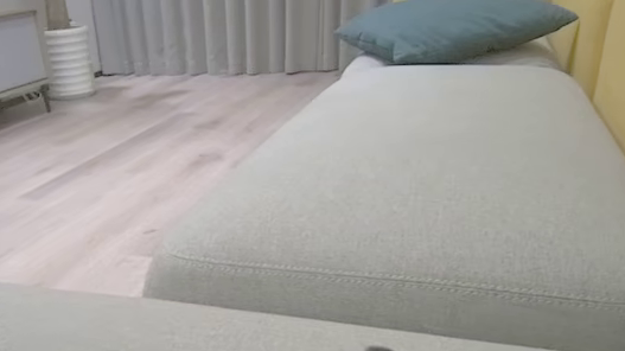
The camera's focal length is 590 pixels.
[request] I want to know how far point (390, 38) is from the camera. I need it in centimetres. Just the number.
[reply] 165
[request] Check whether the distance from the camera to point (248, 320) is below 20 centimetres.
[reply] no
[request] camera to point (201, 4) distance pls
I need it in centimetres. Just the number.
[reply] 393
